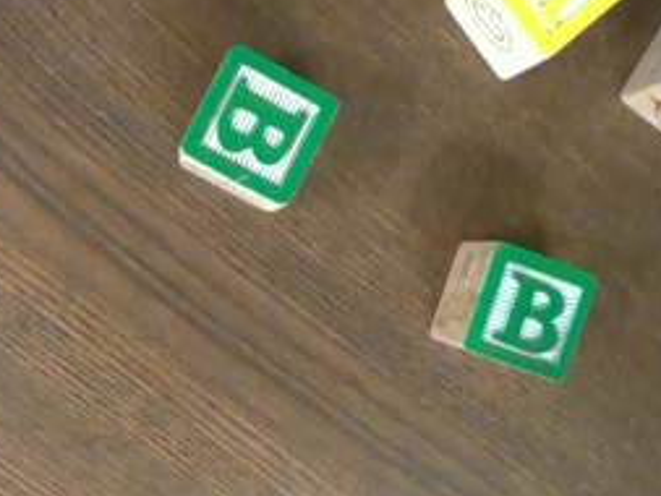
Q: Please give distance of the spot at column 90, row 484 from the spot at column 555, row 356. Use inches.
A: Best guess: 5.1 in.
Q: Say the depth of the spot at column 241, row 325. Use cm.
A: Approximately 23.7 cm.
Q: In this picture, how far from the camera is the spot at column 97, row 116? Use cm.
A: It's 23.2 cm away.
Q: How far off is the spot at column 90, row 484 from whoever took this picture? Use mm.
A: Looks like 230 mm.
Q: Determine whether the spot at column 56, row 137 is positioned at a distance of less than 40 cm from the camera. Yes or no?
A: Yes
